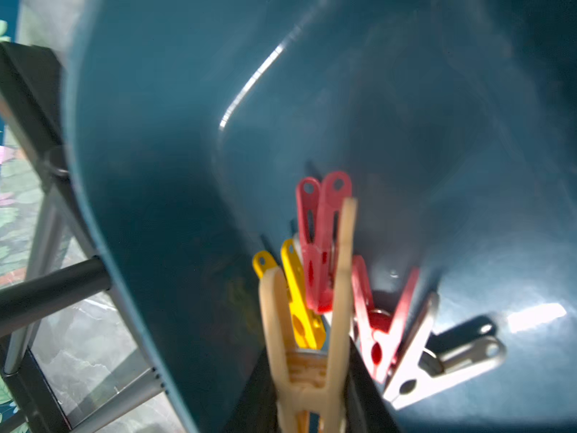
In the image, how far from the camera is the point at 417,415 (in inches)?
4.80

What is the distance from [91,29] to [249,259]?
0.11 m

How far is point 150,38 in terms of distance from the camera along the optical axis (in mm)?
89

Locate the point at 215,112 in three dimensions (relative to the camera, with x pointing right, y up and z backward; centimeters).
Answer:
(-3.8, 5.2, -13.1)

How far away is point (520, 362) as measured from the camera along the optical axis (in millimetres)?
95

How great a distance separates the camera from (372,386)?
66 mm

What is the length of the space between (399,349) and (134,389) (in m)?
0.30

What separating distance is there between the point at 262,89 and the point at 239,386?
0.11m

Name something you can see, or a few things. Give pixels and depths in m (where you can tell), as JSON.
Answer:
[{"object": "peach clothespin", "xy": [299, 378]}, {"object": "bin", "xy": [171, 149], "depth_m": 0.128}]

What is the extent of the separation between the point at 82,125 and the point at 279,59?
3.26 inches

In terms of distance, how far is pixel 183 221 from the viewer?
12.7cm

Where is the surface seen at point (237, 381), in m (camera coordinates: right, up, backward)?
(-0.014, -0.044, -0.072)

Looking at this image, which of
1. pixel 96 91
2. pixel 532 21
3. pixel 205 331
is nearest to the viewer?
pixel 532 21

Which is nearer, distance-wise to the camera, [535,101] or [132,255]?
[535,101]

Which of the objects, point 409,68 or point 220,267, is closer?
point 409,68

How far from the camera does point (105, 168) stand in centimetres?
10.9

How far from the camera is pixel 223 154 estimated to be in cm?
14.2

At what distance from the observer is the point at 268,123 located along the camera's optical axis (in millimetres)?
122
